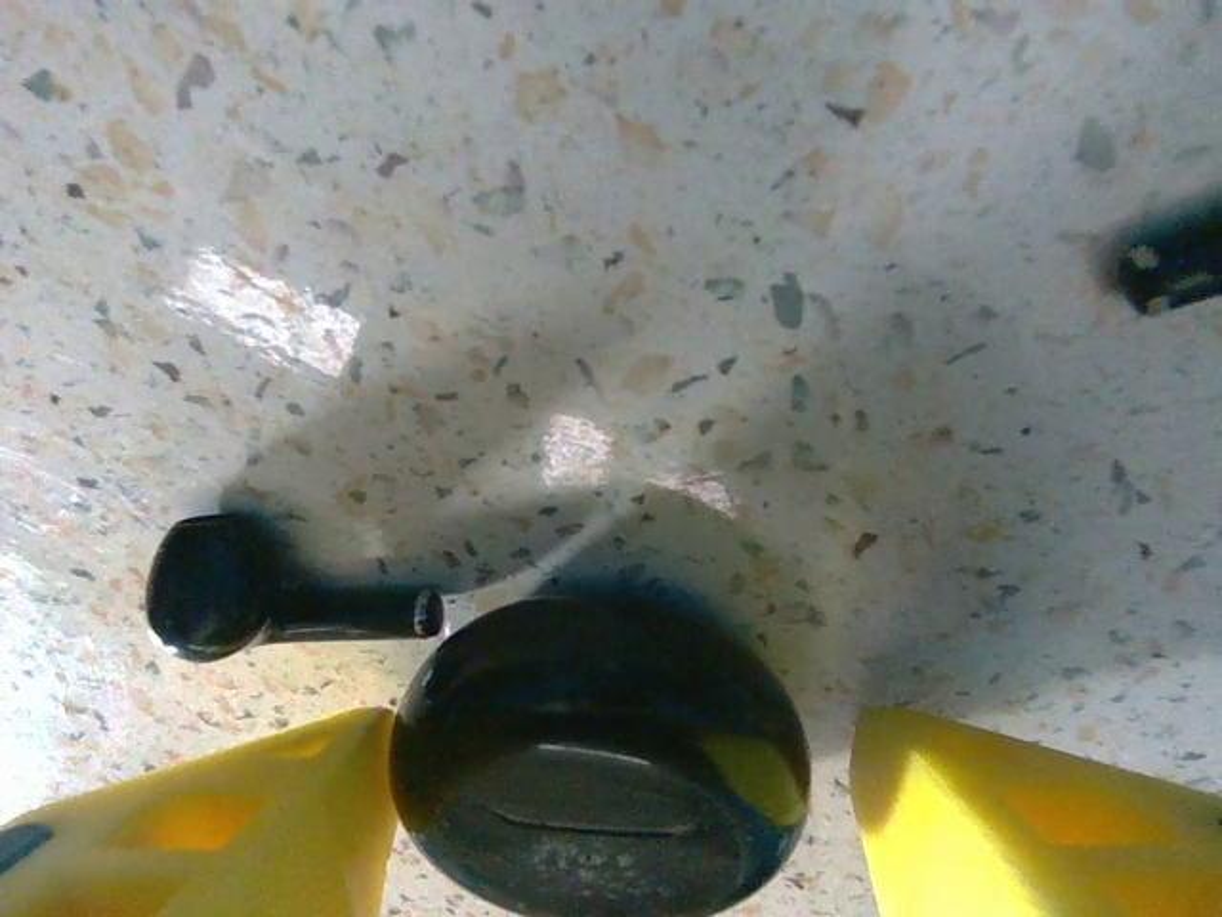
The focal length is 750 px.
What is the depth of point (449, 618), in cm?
9.4
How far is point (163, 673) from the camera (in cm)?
10.5
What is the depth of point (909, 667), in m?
0.091
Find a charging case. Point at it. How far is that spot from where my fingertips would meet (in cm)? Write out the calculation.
Where the fingertips would meet: at (624, 744), depth ≈ 9.3 cm
Charging case: at (594, 765), depth ≈ 7.3 cm
Forward = object depth - fingertip depth = 7.3 - 9.3 = -2.0 cm
Right of the fingertips ≈ -0.3 cm
Down from the fingertips ≈ -0.5 cm
Distance = √(forward² + right² + down²) = √((-2.0)² + (-0.3)² + (-0.5)²) = 2.1 cm
